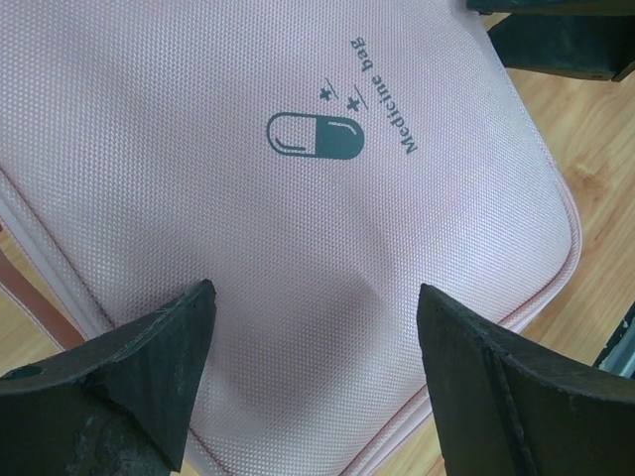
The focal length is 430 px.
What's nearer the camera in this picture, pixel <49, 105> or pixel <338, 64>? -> pixel <49, 105>
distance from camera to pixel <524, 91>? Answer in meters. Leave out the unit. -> 0.350
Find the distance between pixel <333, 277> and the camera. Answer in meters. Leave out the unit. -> 0.163
